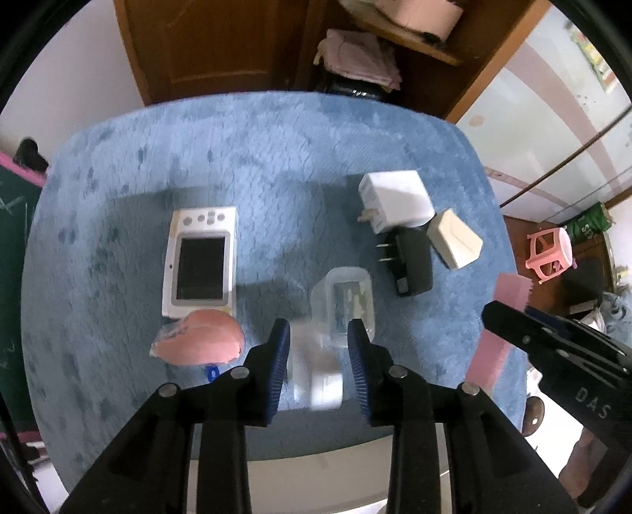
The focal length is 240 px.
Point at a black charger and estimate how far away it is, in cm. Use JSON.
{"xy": [407, 247], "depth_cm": 19.5}
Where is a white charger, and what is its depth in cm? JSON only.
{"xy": [395, 199], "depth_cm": 19.9}
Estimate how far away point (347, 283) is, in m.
0.144
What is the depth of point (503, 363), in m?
0.117
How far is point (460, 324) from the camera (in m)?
0.210
